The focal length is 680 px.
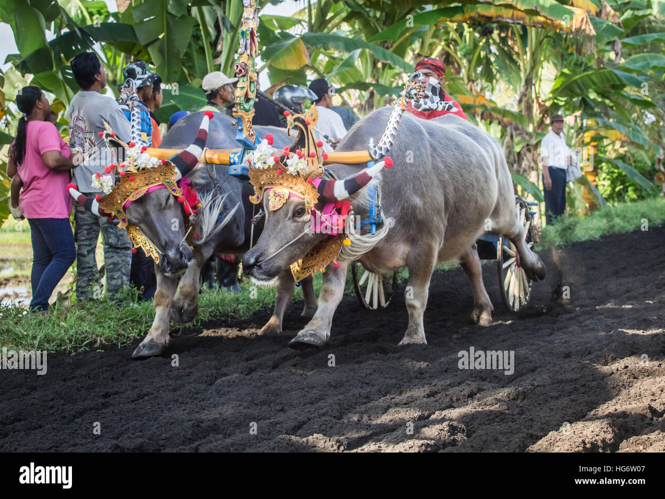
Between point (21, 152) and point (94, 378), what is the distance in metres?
2.55

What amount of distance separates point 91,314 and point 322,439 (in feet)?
11.8

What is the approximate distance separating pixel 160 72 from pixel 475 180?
4.44 metres

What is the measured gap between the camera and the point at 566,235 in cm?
1253

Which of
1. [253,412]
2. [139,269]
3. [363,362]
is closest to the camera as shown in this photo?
[253,412]

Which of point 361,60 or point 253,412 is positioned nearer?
point 253,412

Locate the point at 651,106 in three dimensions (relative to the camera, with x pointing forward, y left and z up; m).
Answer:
(13.24, -6.20, 2.78)

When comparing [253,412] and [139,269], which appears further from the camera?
[139,269]

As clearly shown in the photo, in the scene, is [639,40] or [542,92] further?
[542,92]

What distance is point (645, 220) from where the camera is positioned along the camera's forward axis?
11354 mm

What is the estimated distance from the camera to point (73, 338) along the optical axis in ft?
18.6

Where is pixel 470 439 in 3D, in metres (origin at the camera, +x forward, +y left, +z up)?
(3.35, -0.68, -0.93)

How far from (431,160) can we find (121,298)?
333 cm

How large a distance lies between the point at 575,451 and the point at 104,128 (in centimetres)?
485

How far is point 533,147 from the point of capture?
13736mm

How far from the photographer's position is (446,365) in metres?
4.79

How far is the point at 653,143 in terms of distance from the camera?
1657 cm

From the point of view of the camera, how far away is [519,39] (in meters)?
13.1

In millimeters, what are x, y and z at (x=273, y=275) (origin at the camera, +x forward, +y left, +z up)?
(4656, 403, -176)

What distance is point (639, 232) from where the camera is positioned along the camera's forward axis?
43.2 ft

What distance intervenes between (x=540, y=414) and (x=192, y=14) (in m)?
7.53

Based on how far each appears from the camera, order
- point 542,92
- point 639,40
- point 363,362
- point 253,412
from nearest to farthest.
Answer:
1. point 253,412
2. point 363,362
3. point 639,40
4. point 542,92
